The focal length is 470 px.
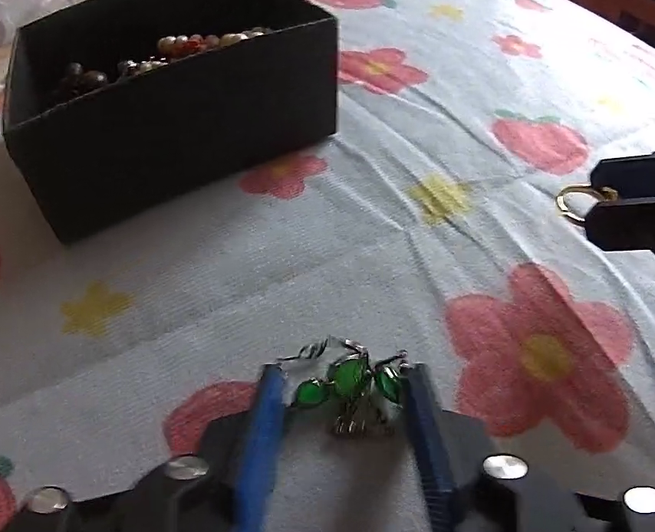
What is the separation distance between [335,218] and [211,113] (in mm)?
60

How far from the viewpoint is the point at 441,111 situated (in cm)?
21.7

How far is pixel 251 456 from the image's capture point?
0.271 feet

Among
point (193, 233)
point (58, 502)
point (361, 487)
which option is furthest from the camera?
point (193, 233)

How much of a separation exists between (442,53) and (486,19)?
0.082 m

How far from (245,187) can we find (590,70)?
9.32 inches

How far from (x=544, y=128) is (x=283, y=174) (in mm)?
130

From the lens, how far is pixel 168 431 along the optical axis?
0.403ft

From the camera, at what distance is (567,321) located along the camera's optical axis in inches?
5.58

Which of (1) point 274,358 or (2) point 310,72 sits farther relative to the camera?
(2) point 310,72

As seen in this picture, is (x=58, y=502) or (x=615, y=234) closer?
(x=58, y=502)

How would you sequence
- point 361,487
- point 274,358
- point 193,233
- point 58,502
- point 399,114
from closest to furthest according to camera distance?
1. point 58,502
2. point 361,487
3. point 274,358
4. point 193,233
5. point 399,114

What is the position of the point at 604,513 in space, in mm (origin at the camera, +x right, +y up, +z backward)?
(49, -45, -65)

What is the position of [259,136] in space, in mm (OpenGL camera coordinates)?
(-27, 51, -182)

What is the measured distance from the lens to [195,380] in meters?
0.133

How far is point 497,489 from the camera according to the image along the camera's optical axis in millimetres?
71

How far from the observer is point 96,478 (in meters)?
0.113

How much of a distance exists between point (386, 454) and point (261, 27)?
0.652ft

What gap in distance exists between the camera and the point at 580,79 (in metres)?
0.246

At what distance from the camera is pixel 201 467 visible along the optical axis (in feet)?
0.249

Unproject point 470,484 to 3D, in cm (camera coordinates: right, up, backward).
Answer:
(2.5, -3.9, -7.4)

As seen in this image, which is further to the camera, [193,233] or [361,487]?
[193,233]

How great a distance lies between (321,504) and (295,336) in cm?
5.2
